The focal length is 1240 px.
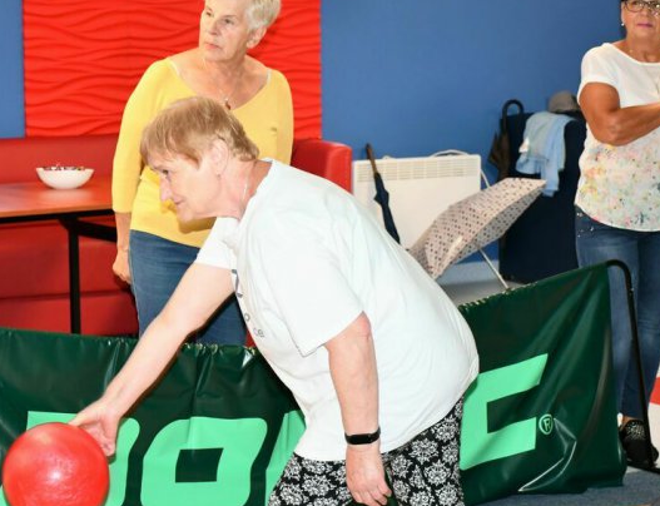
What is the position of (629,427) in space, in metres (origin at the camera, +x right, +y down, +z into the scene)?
(1.01, 0.59, 4.20)

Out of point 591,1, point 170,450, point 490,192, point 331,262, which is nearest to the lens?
point 331,262

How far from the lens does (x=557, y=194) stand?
7084 millimetres

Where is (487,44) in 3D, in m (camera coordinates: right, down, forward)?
(0.98, -1.30, 7.72)

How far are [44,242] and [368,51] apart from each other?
251 centimetres

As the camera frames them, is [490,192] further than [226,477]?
Yes

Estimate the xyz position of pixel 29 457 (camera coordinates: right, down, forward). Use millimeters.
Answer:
(-572, 389, 2361)

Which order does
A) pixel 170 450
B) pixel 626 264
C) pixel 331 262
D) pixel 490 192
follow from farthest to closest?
pixel 490 192
pixel 626 264
pixel 170 450
pixel 331 262

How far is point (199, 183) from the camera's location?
2291 millimetres

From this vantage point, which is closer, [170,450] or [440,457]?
[440,457]

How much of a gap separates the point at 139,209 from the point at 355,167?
150 inches

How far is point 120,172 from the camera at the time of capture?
11.1 ft

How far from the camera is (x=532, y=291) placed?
12.2 ft

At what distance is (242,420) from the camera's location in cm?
340

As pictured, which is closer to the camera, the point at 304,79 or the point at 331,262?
the point at 331,262

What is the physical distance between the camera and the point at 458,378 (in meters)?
2.46

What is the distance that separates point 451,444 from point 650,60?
1.97m

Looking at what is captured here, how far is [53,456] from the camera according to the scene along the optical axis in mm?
2354

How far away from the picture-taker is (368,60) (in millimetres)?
7374

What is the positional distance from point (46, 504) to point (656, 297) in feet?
7.88

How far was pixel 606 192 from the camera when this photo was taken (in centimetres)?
397

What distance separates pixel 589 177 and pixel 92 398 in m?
1.78

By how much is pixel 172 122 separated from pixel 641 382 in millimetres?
2285
